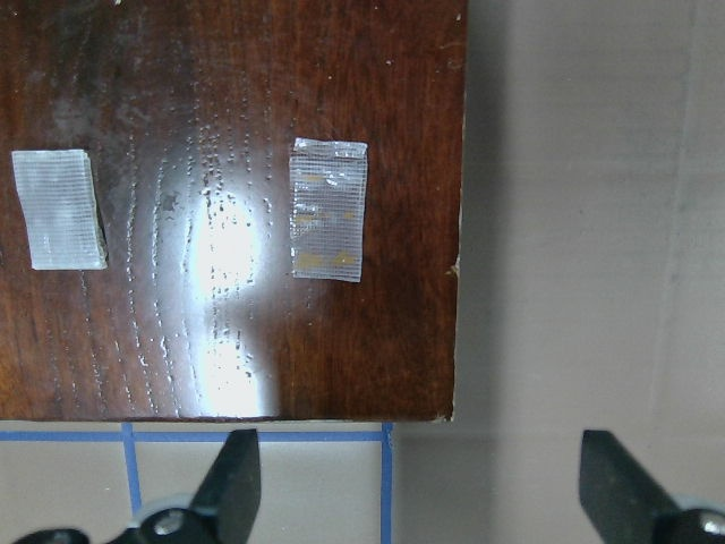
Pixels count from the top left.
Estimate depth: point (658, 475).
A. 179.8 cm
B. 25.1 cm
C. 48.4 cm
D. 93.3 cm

C

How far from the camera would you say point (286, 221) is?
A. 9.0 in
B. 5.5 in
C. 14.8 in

A

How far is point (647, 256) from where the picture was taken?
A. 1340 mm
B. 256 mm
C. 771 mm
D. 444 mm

D

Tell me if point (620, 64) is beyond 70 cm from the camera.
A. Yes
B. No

B

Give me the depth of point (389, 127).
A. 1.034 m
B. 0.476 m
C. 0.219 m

C

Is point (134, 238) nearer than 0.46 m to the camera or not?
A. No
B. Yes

B

